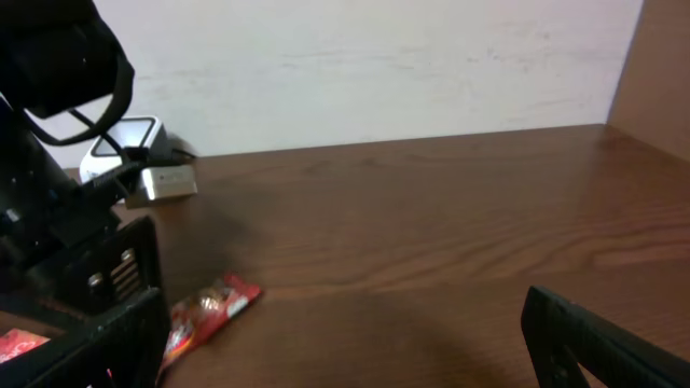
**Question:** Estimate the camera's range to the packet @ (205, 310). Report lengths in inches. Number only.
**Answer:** 11.3

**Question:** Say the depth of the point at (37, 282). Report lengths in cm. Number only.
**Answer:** 16.1

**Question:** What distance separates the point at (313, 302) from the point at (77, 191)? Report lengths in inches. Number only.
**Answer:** 7.8

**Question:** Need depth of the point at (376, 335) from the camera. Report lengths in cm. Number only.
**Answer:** 28.0

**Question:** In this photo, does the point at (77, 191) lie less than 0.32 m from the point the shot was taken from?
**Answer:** yes

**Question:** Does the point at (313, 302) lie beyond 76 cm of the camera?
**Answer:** no

